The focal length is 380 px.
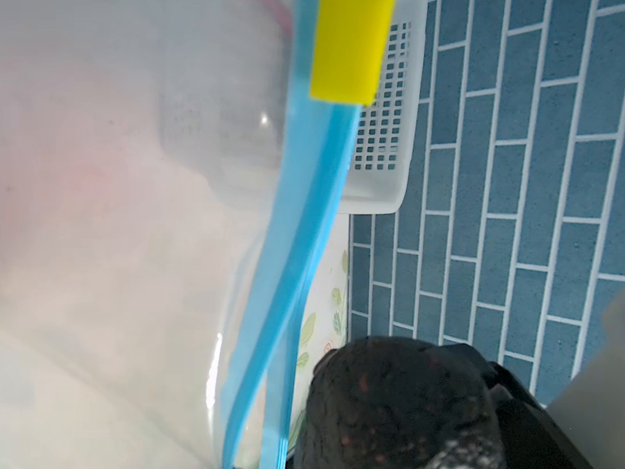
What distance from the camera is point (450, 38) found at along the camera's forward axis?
62.1 centimetres

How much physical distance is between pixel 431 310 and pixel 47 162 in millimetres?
609

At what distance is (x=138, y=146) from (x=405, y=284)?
522mm

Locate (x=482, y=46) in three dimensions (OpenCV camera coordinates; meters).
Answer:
(0.216, -0.232, 0.604)

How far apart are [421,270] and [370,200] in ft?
0.854

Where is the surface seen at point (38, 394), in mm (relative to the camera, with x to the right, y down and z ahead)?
(-212, 117, 253)

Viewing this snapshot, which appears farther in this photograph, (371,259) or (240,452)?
(371,259)

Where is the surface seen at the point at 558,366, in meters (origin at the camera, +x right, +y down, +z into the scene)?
(0.327, 0.174, 0.611)

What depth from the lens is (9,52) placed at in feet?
0.740

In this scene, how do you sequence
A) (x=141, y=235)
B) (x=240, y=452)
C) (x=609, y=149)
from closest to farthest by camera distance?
(x=240, y=452)
(x=141, y=235)
(x=609, y=149)

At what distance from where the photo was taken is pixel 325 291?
61.7 cm

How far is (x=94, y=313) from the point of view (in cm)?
28.8

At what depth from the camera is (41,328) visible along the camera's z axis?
252mm

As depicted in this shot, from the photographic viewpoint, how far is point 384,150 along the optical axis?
0.541m

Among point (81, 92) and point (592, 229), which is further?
point (592, 229)

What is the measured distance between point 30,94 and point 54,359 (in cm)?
18.8

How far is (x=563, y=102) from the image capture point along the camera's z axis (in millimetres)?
569

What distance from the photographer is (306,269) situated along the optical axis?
3.35 inches

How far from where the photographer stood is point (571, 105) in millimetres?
565

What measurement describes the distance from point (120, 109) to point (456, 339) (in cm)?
59.7

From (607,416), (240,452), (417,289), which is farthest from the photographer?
(417,289)

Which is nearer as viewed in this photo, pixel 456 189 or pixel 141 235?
pixel 141 235

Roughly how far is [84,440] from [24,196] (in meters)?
0.201
